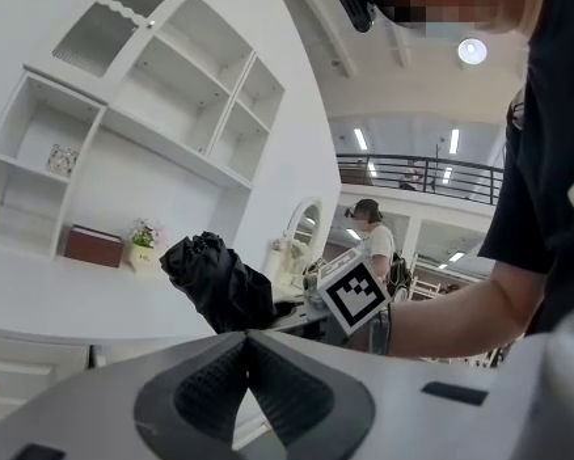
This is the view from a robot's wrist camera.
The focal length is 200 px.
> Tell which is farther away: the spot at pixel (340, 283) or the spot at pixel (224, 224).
spot at pixel (224, 224)
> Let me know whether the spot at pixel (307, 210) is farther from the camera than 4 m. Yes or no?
No
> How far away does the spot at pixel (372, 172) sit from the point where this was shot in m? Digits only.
4.7
